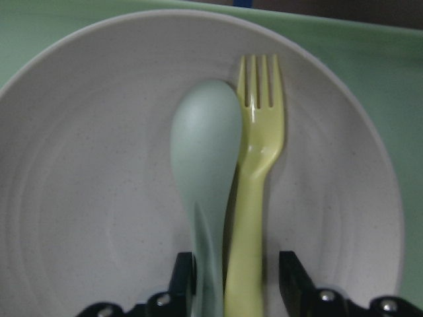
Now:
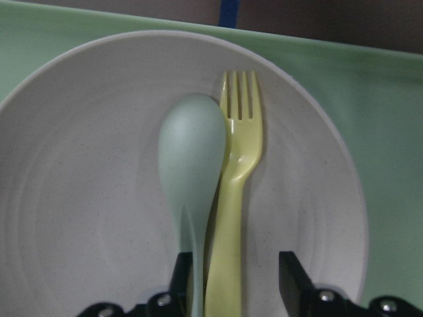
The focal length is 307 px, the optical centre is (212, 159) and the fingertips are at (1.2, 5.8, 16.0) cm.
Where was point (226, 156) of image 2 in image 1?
[243, 148]
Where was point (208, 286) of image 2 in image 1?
[227, 287]
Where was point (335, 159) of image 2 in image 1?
[365, 150]
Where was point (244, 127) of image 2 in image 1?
[263, 117]
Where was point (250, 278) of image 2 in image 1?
[271, 279]
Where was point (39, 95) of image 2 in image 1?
[39, 84]
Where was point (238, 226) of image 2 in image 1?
[258, 225]
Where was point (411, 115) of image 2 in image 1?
out of view
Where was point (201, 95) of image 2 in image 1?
[216, 81]
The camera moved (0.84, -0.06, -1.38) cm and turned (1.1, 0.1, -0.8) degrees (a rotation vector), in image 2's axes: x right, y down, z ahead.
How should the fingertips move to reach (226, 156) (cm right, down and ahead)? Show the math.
In image 1: (243, 148)
Lens distortion: small
Without the rotation = (243, 148) rotated by (-1.1, -0.1, 0.8) degrees = (243, 154)
Shift in x = 243 − 226 = 17 px
Pixels from centre = 243 − 212 = 31 px
Depth = (focal length × move right − pixels from centre × move ahead) / shift = (307 × 0.84 − 31 × (-1.38)) / 17 = (257.88 − (-42.78)) / 17 = 300.66 / 17 = 17.7 cm
Right of the camera = (x − centre x) × depth / focal length = (226 − 212) × 17.7 / 307 = 0.8 cm
Down from the camera = (y − centre y) × depth / focal length = (156 − 159) × 17.7 / 307 = -0.2 cm
Offset = (right, down, depth) − fingertips = (0.8, -0.2, 17.7) − (1.2, 5.8, 16.0) = (-0.4, -6.0, 1.7) cm
Between the fingers? no
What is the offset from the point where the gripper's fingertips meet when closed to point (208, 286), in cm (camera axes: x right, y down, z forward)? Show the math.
In image 1: (227, 287)
Lens distortion: small
Without the rotation = (227, 287) rotated by (-1.1, -0.1, 0.8) degrees = (225, 294)
Shift in x = 225 − 208 = 17 px
Pixels from centre = 225 − 212 = 13 px
Depth = (focal length × move right − pixels from centre × move ahead) / shift = (307 × 0.84 − 13 × (-1.38)) / 17 = (257.88 − (-17.94)) / 17 = 275.82 / 17 = 16.2 cm
Right of the camera = (x − centre x) × depth / focal length = (208 − 212) × 16.2 / 307 = -0.2 cm
Down from the camera = (y − centre y) × depth / focal length = (286 − 159) × 16.2 / 307 = 6.7 cm
Offset = (right, down, depth) − fingertips = (-0.2, 6.7, 16.2) − (1.2, 5.8, 16.0) = (-1.4, 0.9, 0.2) cm
Between the fingers? yes
